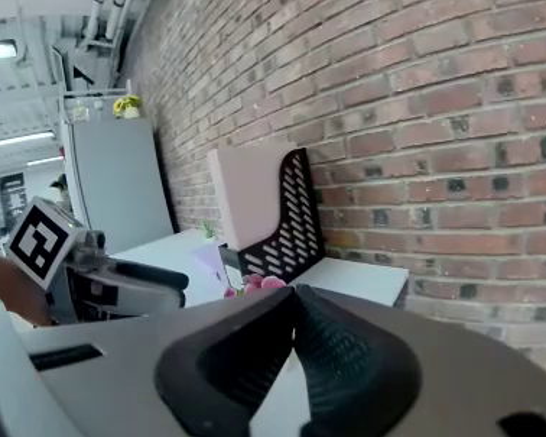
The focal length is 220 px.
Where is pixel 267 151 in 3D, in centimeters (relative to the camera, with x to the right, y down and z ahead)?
(-1.3, -15.3, 48.4)

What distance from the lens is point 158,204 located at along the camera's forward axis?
55.27 inches

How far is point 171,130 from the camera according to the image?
4.088ft

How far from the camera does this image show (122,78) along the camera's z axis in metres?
2.247

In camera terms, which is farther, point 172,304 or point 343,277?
point 343,277

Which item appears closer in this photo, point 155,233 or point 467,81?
point 467,81

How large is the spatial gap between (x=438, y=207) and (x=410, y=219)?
0.066 m

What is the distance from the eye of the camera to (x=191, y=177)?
118.0 centimetres

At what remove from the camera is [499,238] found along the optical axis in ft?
0.987

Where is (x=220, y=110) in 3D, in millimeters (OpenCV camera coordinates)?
(-223, -427, 809)

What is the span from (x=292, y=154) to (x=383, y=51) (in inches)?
12.56

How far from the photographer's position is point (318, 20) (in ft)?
1.323

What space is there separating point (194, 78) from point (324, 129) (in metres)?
0.781

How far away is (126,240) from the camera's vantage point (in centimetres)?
127.0

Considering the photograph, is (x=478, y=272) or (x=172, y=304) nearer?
(x=172, y=304)

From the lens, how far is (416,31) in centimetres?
27.3

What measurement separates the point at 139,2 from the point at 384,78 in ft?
7.902

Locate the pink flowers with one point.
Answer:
(260, 284)
